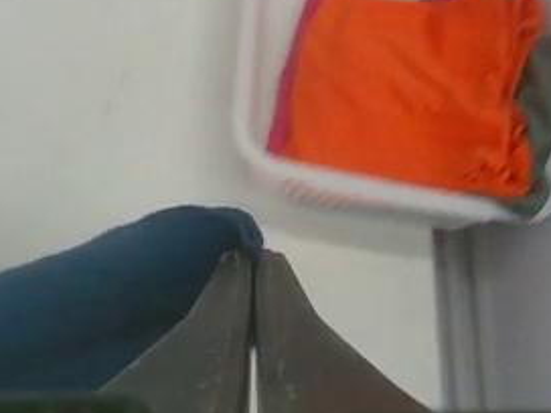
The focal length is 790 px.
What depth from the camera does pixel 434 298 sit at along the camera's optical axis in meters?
0.679

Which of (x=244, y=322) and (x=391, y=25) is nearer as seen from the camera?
(x=244, y=322)

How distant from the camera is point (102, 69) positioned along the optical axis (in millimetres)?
700

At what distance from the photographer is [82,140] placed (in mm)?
662

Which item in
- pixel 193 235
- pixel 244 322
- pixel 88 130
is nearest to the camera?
pixel 244 322

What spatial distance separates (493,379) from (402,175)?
188 millimetres

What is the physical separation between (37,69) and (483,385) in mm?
467

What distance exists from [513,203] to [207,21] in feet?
1.114

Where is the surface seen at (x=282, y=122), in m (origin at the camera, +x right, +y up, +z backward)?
(0.006, 0.074, -0.691)

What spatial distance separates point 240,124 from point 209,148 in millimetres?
113

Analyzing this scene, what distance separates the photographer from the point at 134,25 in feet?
2.404

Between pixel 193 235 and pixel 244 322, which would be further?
pixel 193 235

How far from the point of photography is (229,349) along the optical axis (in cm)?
9.2

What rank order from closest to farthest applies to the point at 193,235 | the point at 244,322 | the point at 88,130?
the point at 244,322
the point at 193,235
the point at 88,130

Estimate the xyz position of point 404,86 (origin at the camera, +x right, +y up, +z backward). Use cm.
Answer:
(11.1, 10.5, -68.7)

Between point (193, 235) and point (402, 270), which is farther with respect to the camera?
point (402, 270)

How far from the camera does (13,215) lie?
2.018ft

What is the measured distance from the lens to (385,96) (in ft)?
2.241

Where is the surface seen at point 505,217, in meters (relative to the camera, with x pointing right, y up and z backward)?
(0.174, -0.008, -0.603)

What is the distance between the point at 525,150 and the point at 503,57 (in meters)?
0.106

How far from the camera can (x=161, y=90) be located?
2.316 ft

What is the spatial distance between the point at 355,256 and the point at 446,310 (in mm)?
93

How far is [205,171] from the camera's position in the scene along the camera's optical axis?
677 mm
